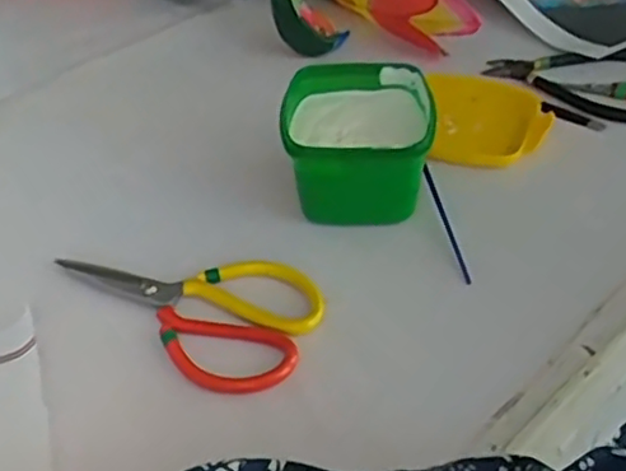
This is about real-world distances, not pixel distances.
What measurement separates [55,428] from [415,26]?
0.471 meters

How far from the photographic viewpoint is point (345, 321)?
50.0 centimetres

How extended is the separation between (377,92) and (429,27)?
0.460 feet

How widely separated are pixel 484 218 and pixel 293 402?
7.99 inches

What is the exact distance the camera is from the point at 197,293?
0.530 meters

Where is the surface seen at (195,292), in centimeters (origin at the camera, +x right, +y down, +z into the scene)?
(-8.2, 3.9, 53.0)

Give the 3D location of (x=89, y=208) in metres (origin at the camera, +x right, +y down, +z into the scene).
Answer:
(-0.197, -0.024, 0.669)

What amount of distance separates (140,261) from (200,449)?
0.749 ft

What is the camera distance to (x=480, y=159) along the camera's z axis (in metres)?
0.629

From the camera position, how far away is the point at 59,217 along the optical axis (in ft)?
2.218

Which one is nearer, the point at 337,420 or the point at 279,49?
the point at 337,420

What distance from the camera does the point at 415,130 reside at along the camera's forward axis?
580mm

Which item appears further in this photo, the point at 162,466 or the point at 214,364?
the point at 214,364

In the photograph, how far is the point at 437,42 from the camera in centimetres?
70.4

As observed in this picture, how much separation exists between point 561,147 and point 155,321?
1.141 feet

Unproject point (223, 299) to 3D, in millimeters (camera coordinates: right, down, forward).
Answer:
(-62, 44, 525)

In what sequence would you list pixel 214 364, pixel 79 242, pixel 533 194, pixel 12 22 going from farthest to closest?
pixel 12 22, pixel 79 242, pixel 533 194, pixel 214 364

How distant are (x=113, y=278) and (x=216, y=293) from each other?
0.079 m

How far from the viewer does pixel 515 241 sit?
53.7 cm

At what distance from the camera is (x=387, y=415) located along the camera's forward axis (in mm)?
456

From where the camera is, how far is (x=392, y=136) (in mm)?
582

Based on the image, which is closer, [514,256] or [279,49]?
[514,256]

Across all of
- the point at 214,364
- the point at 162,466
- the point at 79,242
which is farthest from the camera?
the point at 79,242
